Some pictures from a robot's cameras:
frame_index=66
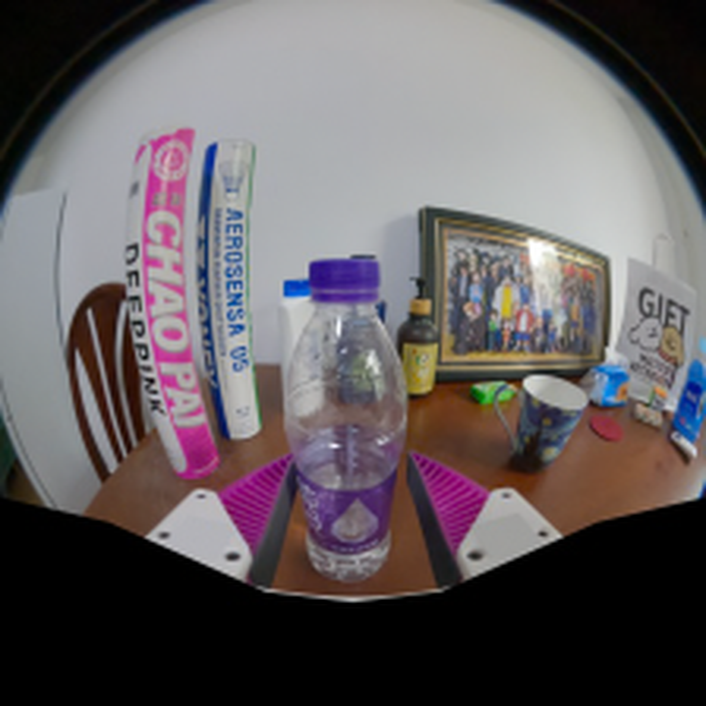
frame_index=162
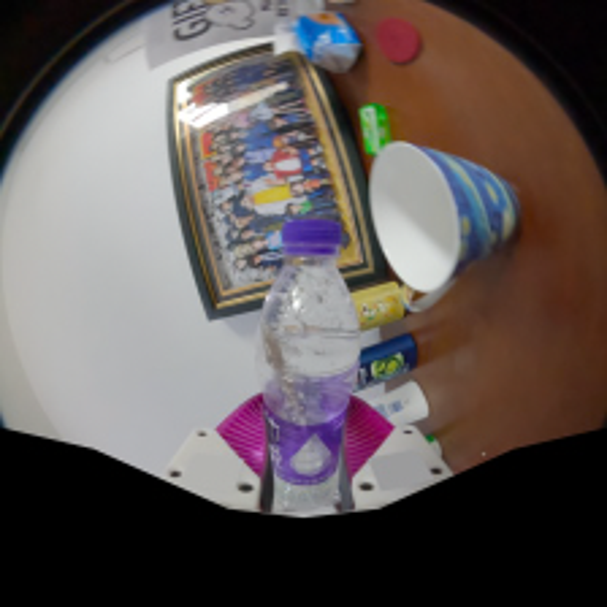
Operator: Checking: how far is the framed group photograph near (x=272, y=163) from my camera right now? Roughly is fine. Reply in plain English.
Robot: Maybe 36 cm.
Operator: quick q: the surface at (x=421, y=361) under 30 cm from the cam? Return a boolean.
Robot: False
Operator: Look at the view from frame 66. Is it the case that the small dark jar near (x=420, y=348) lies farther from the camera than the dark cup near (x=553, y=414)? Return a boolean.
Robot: True
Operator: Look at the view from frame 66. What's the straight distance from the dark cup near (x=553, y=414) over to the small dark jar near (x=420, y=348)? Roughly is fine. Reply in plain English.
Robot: Around 24 cm, point to point.
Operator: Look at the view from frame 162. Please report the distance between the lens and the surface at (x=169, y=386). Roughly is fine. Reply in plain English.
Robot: Maybe 51 cm.
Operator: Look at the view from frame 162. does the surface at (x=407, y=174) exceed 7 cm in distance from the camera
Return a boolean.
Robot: True
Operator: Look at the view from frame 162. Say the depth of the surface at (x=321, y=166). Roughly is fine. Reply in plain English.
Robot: Roughly 36 cm from the viewpoint.
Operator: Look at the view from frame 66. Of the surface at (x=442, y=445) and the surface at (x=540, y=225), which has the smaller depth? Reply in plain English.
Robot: The surface at (x=442, y=445) is closer to the camera.
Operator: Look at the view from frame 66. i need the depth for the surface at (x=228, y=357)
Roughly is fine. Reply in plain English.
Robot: Maybe 30 cm.
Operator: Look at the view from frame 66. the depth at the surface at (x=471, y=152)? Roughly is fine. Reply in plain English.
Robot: I'd say 47 cm.
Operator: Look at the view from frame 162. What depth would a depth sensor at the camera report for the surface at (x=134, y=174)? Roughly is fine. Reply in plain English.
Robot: The camera is 37 cm from the surface at (x=134, y=174).
